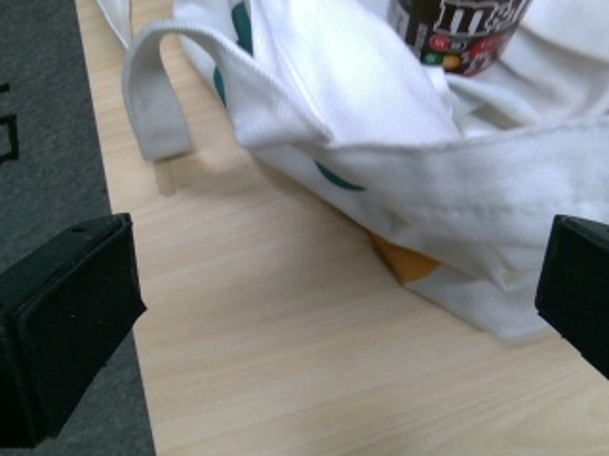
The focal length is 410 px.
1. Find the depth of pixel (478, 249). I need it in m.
I'd estimate 0.15 meters.
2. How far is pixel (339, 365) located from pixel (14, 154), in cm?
I get 108 centimeters.
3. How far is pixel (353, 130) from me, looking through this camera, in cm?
I'd say 15 centimeters.
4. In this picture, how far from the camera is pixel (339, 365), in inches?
Maybe 8 inches.
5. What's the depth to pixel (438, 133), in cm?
15 centimeters, roughly.
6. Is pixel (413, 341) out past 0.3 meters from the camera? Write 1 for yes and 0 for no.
0
